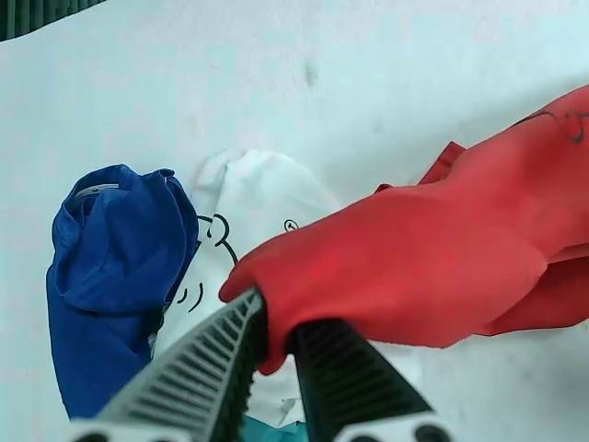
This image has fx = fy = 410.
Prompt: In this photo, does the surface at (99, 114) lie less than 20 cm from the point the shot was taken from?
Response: Nope.

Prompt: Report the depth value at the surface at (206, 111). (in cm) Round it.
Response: 38 cm.

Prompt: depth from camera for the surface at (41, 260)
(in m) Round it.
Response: 0.41 m.

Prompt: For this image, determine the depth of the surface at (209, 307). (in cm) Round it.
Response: 26 cm.

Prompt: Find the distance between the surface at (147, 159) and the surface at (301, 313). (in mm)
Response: 321 mm.

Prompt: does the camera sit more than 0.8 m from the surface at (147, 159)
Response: Nope.

